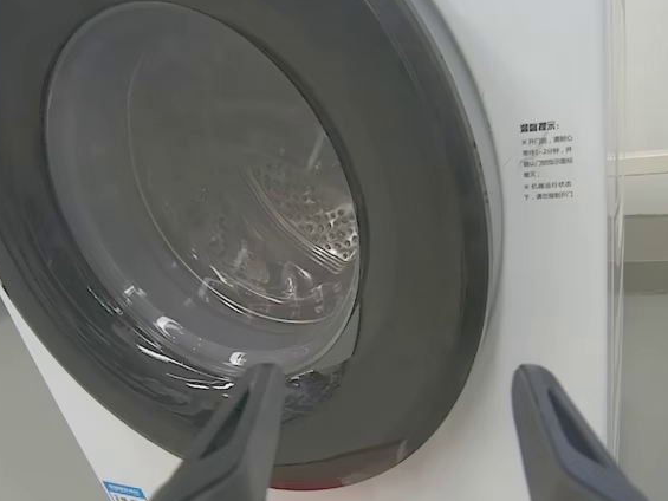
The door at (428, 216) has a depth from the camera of 32cm.
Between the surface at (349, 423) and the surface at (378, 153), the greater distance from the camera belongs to the surface at (349, 423).
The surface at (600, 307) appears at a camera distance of 35cm.
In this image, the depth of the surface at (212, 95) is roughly 44cm.
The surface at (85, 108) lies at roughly 48cm from the camera.
